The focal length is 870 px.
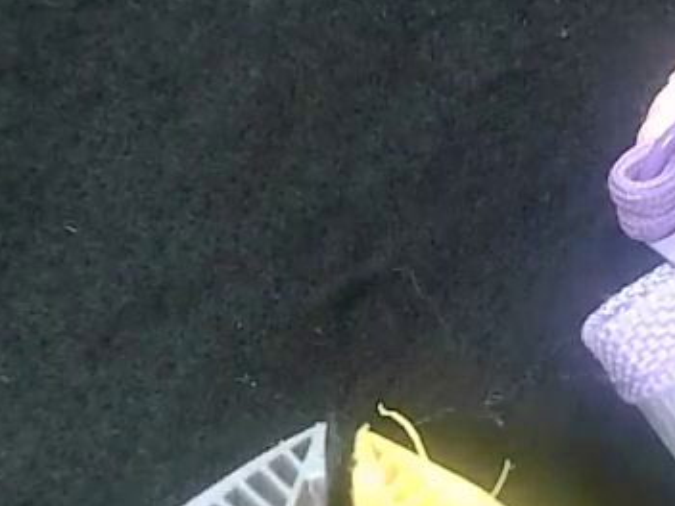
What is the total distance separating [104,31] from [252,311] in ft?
0.198

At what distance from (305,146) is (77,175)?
0.141ft

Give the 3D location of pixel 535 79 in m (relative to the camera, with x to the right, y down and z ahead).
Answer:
(0.038, -0.034, 0.166)

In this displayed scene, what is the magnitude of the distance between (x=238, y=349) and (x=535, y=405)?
0.188ft

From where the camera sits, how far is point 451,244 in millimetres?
164

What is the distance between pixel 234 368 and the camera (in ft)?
0.541

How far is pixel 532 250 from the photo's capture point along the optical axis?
16.3 centimetres

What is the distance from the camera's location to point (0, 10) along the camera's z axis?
17.4 cm

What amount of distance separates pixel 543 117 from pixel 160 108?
7.3 cm

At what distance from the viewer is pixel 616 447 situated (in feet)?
0.523

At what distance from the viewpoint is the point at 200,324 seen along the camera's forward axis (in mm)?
166

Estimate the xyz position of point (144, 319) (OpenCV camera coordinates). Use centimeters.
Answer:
(-3.6, 1.3, 16.7)

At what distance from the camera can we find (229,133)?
0.554ft

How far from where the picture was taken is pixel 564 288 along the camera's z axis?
0.163m

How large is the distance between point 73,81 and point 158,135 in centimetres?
1.9

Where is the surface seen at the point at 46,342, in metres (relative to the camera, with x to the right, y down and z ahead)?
(-0.054, 0.017, 0.167)

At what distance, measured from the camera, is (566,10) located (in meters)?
0.166

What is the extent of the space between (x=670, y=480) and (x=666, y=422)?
0.63 inches
